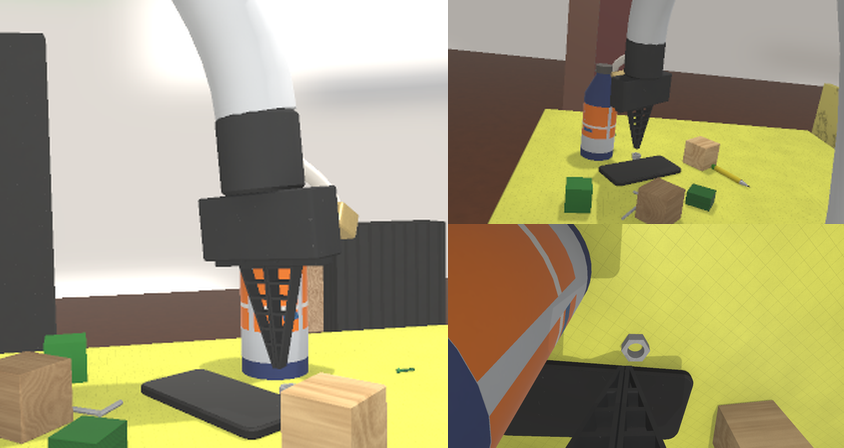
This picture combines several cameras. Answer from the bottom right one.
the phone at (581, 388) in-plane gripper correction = 32 mm left, 24 mm down
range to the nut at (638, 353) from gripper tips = 22 mm
